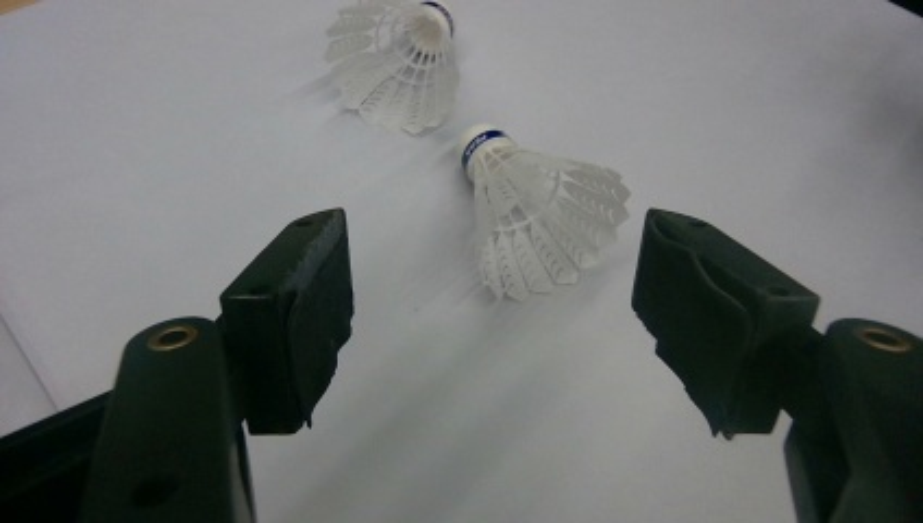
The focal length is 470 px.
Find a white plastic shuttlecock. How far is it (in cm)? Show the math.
Position in the image: (388, 49)
Edges: (334, 67), (456, 67)
Apparent size = 456 - 334 = 122 px
Actual size ~ 5.9 cm
Depth = focal length * actual size / apparent size = 470 * 5.9 / 122 = 22.7 cm
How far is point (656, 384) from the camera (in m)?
0.190
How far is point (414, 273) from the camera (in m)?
0.202
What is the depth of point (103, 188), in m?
0.206
